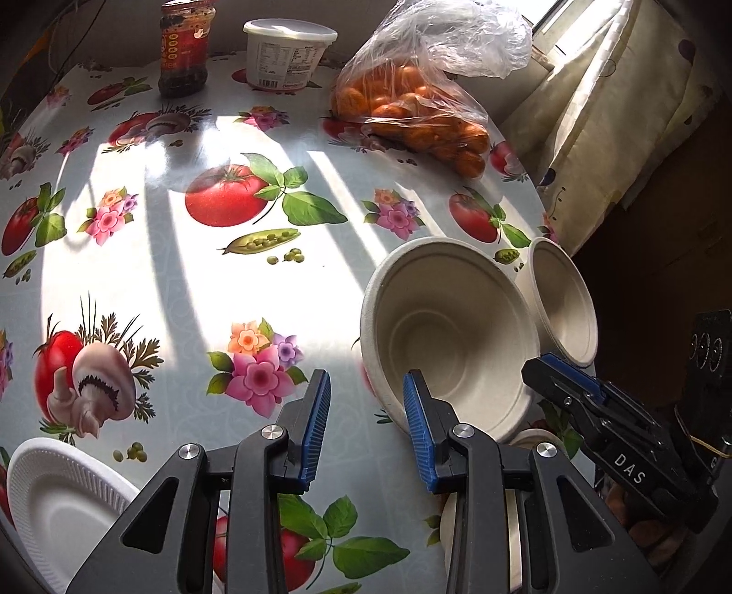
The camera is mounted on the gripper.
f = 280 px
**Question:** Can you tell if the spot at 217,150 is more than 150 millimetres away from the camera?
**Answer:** yes

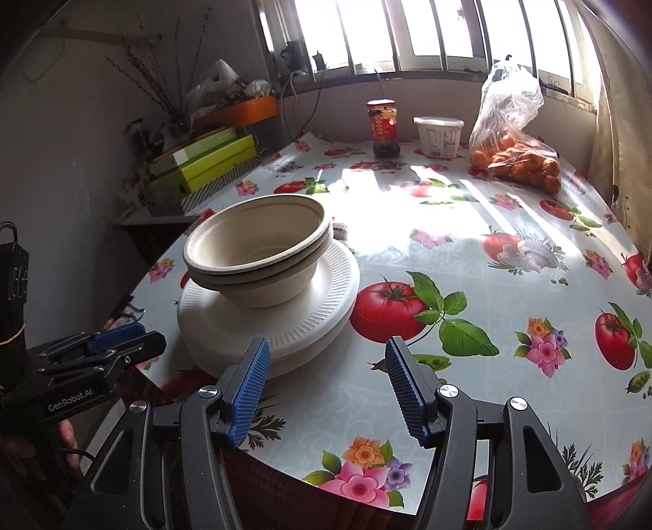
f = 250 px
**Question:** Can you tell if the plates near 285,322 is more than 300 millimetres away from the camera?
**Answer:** no

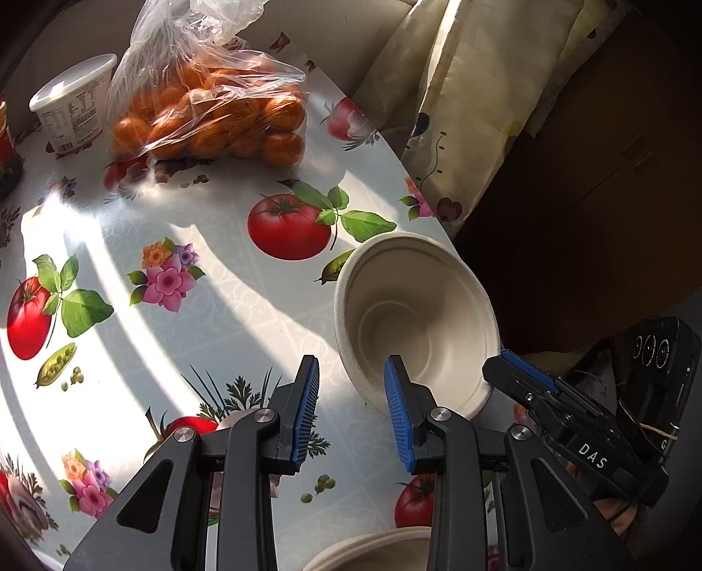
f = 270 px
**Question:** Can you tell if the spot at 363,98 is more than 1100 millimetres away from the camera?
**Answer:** no

